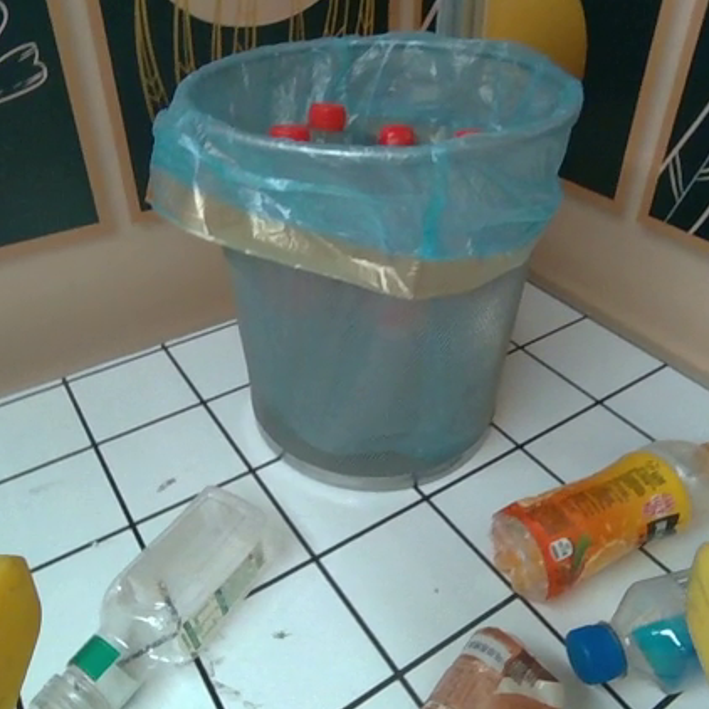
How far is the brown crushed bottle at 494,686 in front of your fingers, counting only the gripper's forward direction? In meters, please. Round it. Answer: 0.16 meters
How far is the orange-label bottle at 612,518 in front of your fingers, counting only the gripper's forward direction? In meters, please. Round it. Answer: 0.26 meters
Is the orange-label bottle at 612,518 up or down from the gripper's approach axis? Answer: down
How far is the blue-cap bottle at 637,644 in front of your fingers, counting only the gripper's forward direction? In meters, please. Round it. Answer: 0.20 meters
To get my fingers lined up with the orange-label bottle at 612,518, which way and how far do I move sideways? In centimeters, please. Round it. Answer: right 17 centimeters
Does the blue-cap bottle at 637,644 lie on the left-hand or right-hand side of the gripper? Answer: right
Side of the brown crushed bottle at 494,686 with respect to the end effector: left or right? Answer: right
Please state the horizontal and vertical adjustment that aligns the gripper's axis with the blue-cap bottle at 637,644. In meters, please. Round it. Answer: right 0.17 meters / down 0.26 meters
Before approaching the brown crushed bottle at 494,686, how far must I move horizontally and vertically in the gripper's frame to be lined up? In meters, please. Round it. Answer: right 0.08 meters / down 0.24 meters
